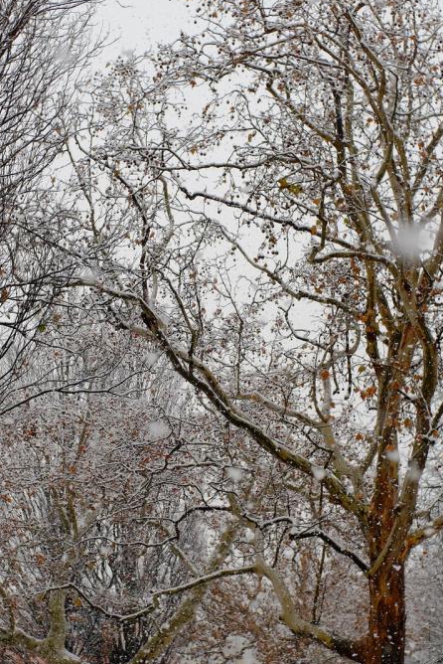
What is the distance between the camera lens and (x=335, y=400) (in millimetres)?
12889

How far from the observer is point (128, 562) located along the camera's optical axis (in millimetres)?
17710

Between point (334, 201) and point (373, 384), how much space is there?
9.01ft

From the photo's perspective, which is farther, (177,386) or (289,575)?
(289,575)

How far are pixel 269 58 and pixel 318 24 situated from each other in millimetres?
722

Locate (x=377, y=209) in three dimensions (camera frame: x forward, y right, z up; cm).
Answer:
(939, 153, 120)

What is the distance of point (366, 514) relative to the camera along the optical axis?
9.60m

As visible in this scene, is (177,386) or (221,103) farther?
(177,386)

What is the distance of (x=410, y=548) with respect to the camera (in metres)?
9.44

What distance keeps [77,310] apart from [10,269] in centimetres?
278

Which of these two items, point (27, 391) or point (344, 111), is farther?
point (27, 391)

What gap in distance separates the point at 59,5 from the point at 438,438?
529 cm

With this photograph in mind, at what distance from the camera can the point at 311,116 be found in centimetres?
983

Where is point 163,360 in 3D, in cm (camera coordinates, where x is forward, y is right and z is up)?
(1794, -112, -54)

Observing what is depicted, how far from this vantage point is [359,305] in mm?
10557

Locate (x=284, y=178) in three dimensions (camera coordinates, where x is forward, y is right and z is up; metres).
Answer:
(8.28, 0.54, 1.33)

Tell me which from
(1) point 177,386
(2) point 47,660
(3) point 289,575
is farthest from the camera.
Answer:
(3) point 289,575

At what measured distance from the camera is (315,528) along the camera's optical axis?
10.0 metres

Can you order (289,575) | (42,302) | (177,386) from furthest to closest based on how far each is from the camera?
(289,575), (177,386), (42,302)

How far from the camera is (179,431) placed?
10947 millimetres

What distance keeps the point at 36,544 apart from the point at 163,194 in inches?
253

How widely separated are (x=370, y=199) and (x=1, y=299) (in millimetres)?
4706

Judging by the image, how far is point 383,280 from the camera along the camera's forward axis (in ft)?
34.1
